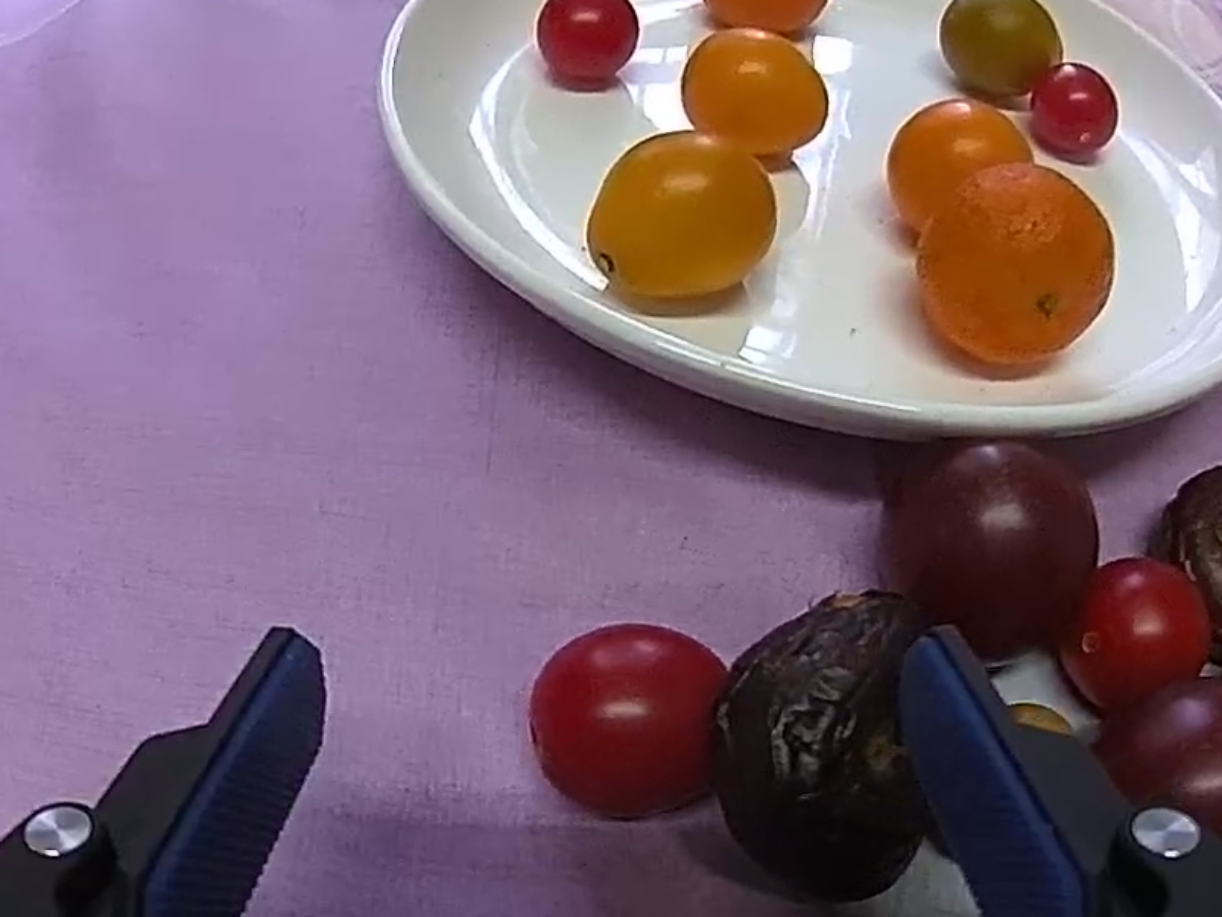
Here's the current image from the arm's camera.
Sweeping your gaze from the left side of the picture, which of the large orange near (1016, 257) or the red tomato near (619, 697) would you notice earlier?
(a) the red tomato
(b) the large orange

a

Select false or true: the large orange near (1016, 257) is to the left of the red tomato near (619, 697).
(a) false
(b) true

a

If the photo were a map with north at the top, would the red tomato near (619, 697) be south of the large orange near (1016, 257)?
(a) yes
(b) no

a

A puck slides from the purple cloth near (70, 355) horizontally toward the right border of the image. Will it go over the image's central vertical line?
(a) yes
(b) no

a

